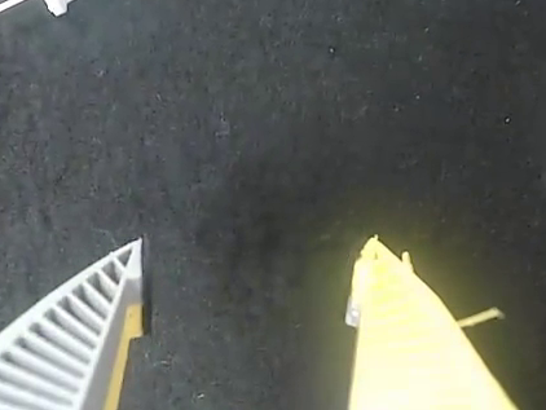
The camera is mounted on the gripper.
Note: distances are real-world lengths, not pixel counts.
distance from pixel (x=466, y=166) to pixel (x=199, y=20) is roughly 9.0 cm
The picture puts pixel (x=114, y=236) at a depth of 17.0 cm.
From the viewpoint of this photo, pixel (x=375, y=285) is 11.9 cm away.
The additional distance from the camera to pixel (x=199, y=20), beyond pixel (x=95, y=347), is 8.1 cm.
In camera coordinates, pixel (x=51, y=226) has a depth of 16.9 cm.
